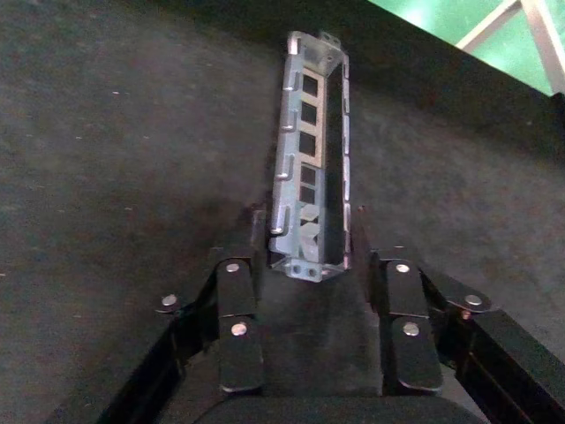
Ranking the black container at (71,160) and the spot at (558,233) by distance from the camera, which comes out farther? the spot at (558,233)
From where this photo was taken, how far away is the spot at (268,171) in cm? roughly 19.2 centimeters
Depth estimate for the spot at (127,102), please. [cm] roughly 17.2 centimeters
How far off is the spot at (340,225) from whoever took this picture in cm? roughly 18.3 centimeters
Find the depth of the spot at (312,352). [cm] roughly 16.7 centimeters
